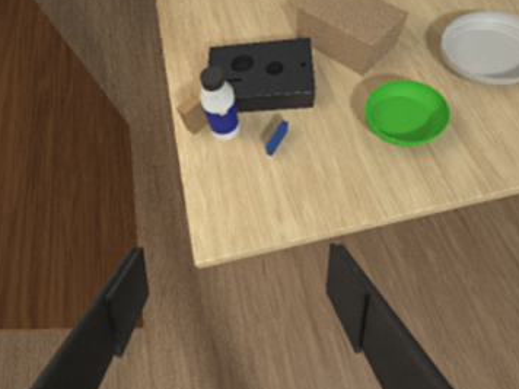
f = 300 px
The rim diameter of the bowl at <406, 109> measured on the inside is 10.6 centimeters.
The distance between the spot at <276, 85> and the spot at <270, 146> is 10.2 centimeters.
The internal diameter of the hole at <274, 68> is 2.9 centimeters.
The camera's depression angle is 66°.
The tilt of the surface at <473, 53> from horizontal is 0°.
